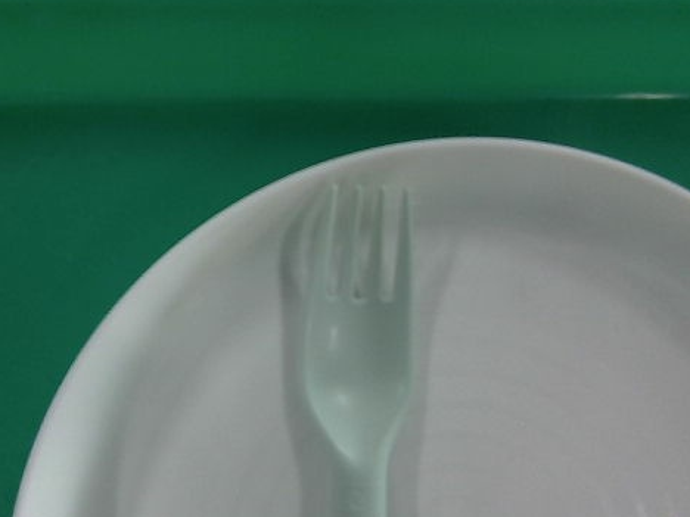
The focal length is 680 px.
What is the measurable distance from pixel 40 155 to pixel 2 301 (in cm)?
3.5

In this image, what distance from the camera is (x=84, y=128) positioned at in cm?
15.5

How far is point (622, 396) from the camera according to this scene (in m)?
0.156

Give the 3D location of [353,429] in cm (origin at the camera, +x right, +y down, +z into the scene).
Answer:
(0.2, 3.7, 14.8)

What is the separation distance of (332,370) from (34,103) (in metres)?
0.091

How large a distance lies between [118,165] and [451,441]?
0.098 metres

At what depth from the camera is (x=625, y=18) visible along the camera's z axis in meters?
0.139

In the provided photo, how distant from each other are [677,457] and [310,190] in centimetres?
10.1

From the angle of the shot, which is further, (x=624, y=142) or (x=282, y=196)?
(x=624, y=142)

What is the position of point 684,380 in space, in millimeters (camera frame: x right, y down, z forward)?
(76, 27, 156)

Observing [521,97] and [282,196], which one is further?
[521,97]

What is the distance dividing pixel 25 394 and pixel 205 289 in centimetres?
5.2

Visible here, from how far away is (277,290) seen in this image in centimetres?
14.8

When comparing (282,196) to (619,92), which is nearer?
(282,196)

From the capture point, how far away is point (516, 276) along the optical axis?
15.5 cm

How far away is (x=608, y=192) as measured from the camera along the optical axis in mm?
144

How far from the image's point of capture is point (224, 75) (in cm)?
14.8

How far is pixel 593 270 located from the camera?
155 millimetres

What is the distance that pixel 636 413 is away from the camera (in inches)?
6.15

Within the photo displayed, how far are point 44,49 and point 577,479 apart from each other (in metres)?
0.146

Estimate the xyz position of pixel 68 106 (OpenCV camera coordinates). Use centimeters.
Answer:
(-6.3, -3.5, 15.5)
